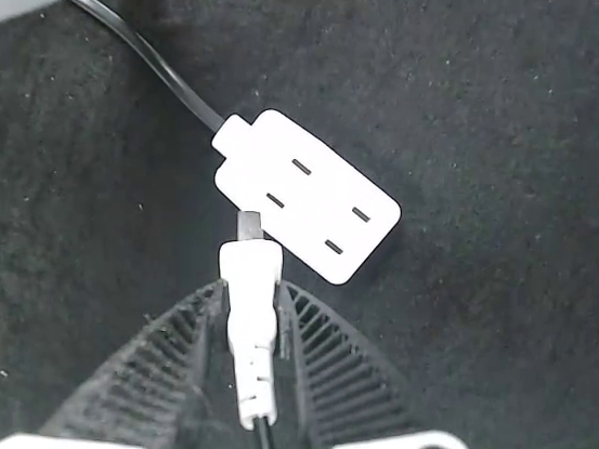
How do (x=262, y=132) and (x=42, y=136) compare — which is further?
(x=42, y=136)

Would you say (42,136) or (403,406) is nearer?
(403,406)

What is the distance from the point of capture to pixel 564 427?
163mm

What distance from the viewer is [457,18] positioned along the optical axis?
151mm

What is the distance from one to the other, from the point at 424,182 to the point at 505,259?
0.116 feet

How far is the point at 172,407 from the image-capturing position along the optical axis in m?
0.084

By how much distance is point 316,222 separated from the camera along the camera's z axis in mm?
137

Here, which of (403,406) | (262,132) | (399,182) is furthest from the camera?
(399,182)

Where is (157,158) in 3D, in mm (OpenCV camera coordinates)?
(-46, -21, 158)

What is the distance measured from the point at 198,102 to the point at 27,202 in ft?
0.220

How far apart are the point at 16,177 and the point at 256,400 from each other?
0.112m

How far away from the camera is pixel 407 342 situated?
0.162m

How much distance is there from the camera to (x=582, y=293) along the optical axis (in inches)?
6.25

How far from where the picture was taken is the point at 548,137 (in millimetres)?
154

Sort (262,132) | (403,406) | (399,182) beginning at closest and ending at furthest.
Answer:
(403,406), (262,132), (399,182)

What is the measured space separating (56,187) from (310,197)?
0.286ft

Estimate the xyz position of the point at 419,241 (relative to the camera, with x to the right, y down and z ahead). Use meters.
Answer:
(0.038, 0.006, 0.159)

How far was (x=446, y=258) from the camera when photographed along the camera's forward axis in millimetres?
159

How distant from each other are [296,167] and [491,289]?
76 mm

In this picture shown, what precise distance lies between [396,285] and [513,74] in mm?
73

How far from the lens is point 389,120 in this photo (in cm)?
15.5

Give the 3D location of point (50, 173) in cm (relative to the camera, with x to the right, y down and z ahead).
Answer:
(-8.2, -1.7, 16.0)

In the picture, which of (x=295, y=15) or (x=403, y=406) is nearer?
(x=403, y=406)
